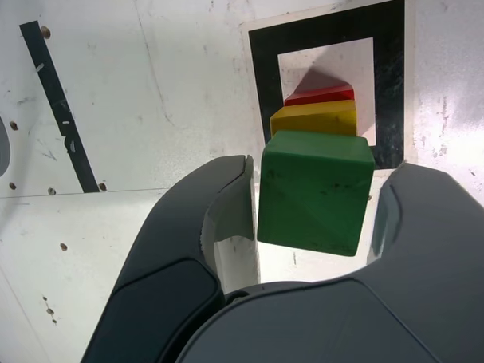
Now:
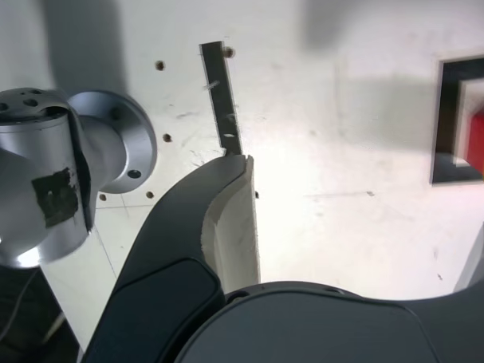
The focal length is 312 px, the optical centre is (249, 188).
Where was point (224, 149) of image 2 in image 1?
[64, 137]
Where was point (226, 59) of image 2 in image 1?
[45, 40]
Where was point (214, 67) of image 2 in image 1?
[37, 49]
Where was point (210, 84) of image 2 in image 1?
[37, 68]
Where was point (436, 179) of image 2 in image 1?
hidden
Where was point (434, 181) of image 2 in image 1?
hidden
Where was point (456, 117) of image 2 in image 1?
[278, 95]
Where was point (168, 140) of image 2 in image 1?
[15, 128]
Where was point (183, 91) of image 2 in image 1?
[16, 76]
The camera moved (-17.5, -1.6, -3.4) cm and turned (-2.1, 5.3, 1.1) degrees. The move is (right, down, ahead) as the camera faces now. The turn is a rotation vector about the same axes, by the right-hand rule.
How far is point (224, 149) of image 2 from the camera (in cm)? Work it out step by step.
Match in image 1: (64, 137)
Lens distortion: small
With the camera's turn undone = (64, 137) rotated by (2.1, -5.3, -1.1) degrees = (20, 126)
Parallax in x = 20 - 224 = -204 px
Pixels from centre = 20 - 249 = -229 px
Depth = (focal length · move right - pixels from centre · move ahead) / parallax = (312 · (-17.5) - (-229) · (-3.4)) / (-204) = (-5460 - 778.6) / (-204) = -6238.6 / (-204) = 30.6 cm
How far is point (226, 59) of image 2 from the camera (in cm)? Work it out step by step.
Match in image 1: (45, 40)
Lens distortion: small
With the camera's turn undone = (45, 40) rotated by (2.1, -5.3, -1.1) degrees = (-7, 19)
Parallax in x = -7 - 226 = -233 px
Pixels from centre = -7 - 249 = -256 px
Depth = (focal length · move right - pixels from centre · move ahead) / parallax = (312 · (-17.5) - (-256) · (-3.4)) / (-233) = (-5460 - 870.4) / (-233) = -6330.4 / (-233) = 27.2 cm
